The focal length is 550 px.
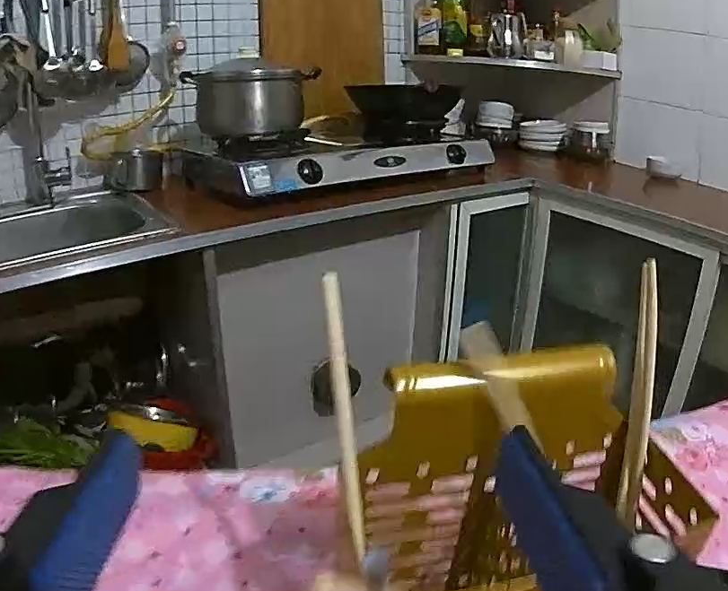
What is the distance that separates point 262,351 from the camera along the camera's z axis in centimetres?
112.9

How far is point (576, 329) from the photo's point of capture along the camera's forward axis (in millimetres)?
1452

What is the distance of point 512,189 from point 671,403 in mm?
677

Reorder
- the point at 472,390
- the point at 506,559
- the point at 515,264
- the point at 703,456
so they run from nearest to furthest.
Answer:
1. the point at 472,390
2. the point at 506,559
3. the point at 703,456
4. the point at 515,264

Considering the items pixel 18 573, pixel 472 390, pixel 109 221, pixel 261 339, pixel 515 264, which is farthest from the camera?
pixel 515 264

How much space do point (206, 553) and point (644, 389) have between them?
0.872ft

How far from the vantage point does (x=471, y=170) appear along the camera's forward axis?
1.384 meters

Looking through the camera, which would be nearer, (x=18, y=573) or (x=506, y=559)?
(x=18, y=573)

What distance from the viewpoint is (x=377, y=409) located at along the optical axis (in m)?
1.462

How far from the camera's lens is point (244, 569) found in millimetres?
300

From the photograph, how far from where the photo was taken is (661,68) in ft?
4.966

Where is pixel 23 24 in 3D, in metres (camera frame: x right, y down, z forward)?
(-0.769, -0.632, 0.988)

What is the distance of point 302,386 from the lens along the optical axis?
4.130ft

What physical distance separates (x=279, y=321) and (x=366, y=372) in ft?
1.094

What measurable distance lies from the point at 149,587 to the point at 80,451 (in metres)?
0.870

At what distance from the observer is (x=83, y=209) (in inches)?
41.79

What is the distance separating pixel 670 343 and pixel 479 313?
522 millimetres

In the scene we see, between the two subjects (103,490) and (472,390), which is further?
(472,390)

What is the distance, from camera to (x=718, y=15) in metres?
1.290

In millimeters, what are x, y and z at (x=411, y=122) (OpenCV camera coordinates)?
(125, -438, 1358)

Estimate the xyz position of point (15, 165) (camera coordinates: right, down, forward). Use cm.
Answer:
(-84.3, -32.1, 113.3)

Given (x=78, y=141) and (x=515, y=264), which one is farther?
(x=515, y=264)

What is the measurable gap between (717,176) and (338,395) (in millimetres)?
1741
